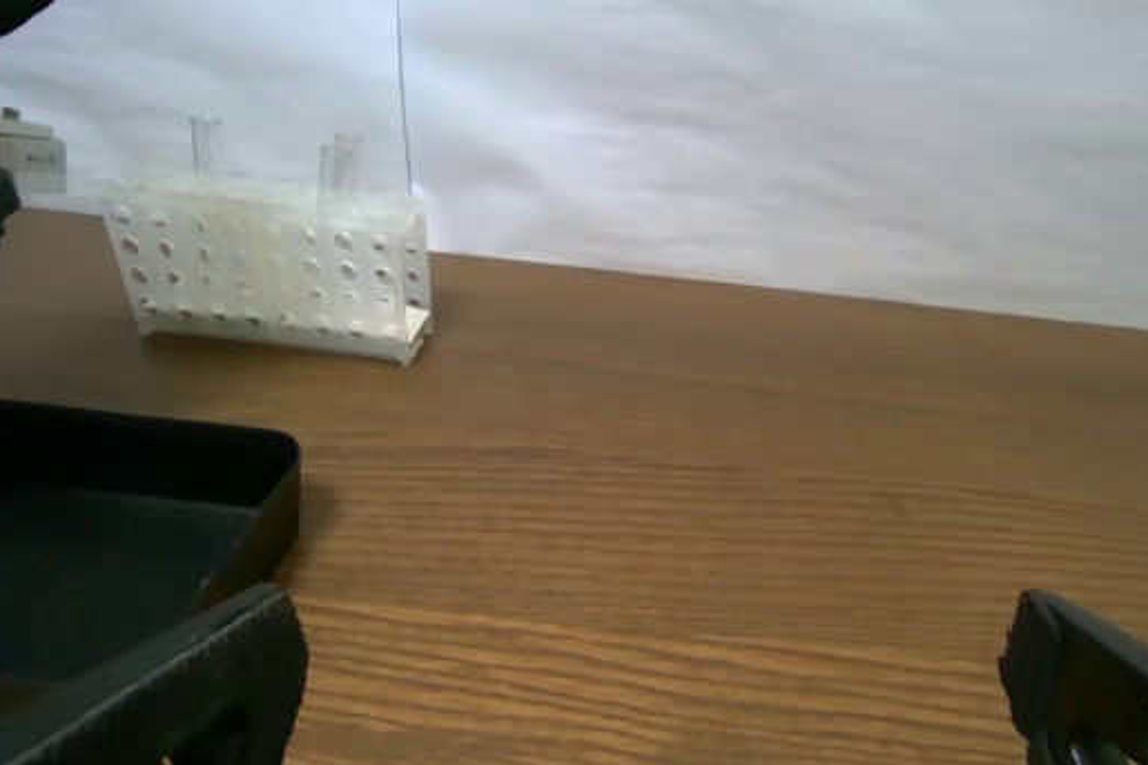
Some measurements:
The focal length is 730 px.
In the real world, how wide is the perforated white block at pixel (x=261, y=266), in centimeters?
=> Approximately 9.9 cm
